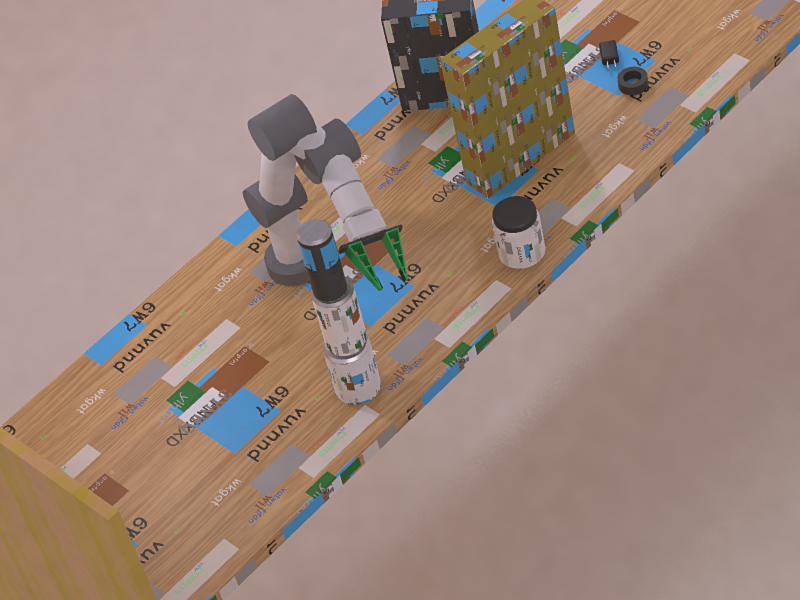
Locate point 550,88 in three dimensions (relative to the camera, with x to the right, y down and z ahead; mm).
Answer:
(250, -351, 3985)

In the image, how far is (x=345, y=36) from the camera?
5.32 meters

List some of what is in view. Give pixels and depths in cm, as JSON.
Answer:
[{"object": "box", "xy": [424, 46], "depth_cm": 408.5}, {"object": "can", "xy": [321, 260], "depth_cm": 354.0}]

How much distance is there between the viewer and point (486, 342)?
384.2 centimetres

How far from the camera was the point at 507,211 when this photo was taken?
151.93 inches

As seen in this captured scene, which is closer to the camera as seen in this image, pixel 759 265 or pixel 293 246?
pixel 293 246

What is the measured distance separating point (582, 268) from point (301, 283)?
3.072ft

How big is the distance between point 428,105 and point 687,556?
3.005ft

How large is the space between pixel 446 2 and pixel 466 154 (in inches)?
10.51

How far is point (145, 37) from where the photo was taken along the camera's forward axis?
543.0 cm

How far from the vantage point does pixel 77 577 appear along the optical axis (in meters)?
3.60

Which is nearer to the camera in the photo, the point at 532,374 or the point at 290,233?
the point at 290,233

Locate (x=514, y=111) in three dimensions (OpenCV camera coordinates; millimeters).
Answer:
(188, -310, 3953)

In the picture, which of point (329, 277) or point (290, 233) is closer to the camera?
point (329, 277)

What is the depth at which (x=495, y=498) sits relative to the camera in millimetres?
4398

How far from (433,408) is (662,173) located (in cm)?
77.8

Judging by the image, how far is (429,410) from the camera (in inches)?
179.67

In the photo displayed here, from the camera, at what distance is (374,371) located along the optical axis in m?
3.75
